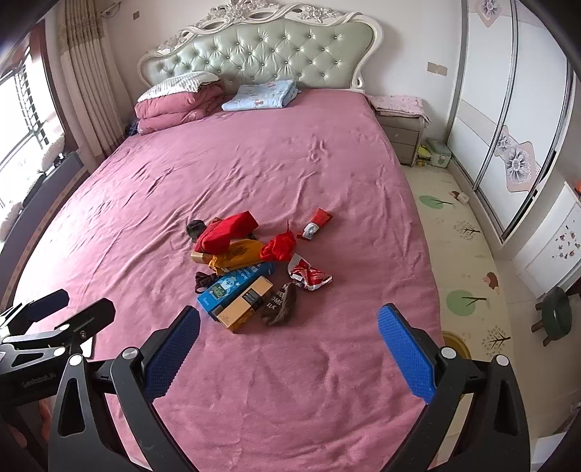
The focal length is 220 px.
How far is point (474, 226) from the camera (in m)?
1.176
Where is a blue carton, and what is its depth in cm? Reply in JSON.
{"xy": [231, 284], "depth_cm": 43.2}
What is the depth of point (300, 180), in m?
0.690
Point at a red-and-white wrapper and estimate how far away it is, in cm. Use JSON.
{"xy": [301, 271], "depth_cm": 45.8}
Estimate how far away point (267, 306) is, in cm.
43.1
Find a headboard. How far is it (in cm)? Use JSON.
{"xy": [295, 53], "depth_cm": 122.1}
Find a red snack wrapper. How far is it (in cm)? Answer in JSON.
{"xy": [321, 217], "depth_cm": 55.7}
